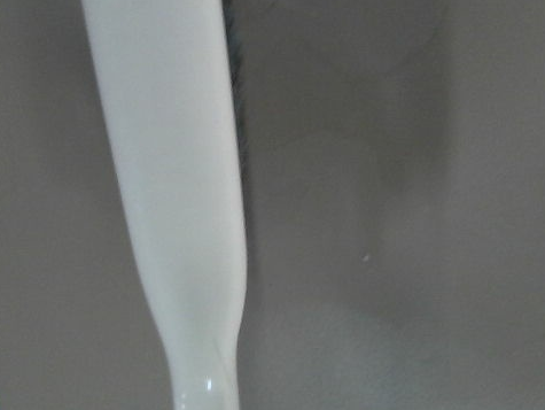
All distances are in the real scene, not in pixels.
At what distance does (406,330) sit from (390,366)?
0.02 meters

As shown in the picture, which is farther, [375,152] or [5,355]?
[5,355]

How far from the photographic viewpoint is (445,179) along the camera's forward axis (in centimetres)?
25.0

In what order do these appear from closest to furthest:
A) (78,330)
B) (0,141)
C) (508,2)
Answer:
(508,2)
(0,141)
(78,330)

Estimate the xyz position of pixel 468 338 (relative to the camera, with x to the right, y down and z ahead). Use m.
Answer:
(0.098, 0.067, 0.270)

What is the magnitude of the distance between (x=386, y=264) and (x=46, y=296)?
176 millimetres

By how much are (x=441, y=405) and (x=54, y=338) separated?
0.21m

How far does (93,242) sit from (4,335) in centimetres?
7.7

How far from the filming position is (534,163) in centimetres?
24.7

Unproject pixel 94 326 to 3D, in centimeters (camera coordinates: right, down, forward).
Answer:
(-9.5, 6.5, 27.9)

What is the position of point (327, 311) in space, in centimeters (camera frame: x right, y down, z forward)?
(2.8, 5.4, 27.0)

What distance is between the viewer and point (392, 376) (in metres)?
0.28

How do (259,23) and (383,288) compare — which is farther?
(383,288)

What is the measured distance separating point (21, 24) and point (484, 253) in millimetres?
242

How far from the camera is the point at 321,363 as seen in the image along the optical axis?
0.28m

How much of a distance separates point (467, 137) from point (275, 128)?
87 millimetres

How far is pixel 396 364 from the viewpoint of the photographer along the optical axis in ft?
0.90

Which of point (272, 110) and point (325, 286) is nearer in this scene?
point (272, 110)

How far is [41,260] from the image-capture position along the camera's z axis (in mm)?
270

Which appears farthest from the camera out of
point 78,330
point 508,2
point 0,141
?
point 78,330

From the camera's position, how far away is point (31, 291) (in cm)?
27.5

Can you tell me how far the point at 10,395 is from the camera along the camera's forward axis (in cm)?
29.2

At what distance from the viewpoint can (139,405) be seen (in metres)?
0.29
